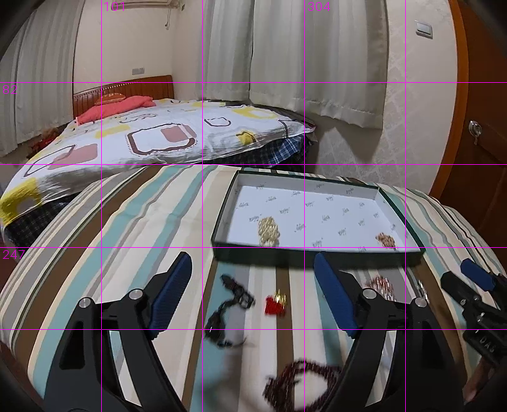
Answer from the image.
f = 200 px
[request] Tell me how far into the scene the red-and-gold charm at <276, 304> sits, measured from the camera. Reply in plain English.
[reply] The red-and-gold charm at <276, 304> is at a depth of 18.3 cm.
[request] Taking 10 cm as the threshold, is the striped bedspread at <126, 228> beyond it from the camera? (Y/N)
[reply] Y
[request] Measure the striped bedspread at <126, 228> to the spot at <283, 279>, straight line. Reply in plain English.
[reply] A string stretched from the striped bedspread at <126, 228> to the spot at <283, 279> would measure 25.4 cm.
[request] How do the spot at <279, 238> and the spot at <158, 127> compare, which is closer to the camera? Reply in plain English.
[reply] The spot at <279, 238> and the spot at <158, 127> differ in depth, and the closer of them is the spot at <279, 238>.
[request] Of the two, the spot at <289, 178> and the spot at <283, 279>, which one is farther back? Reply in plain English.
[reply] Out of the spot at <289, 178> and the spot at <283, 279>, the one further from the camera is the spot at <289, 178>.
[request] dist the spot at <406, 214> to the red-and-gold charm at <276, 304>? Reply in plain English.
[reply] The vector from the spot at <406, 214> to the red-and-gold charm at <276, 304> has a length of 38.9 cm.
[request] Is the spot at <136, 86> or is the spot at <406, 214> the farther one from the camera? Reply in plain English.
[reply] Of the spot at <136, 86> and the spot at <406, 214>, the one with the larger depth is the spot at <136, 86>.
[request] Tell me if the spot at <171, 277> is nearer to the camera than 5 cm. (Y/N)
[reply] N
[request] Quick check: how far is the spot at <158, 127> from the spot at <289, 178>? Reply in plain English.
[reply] In the real scene, the spot at <158, 127> and the spot at <289, 178> are separated by 61.4 cm, point to point.
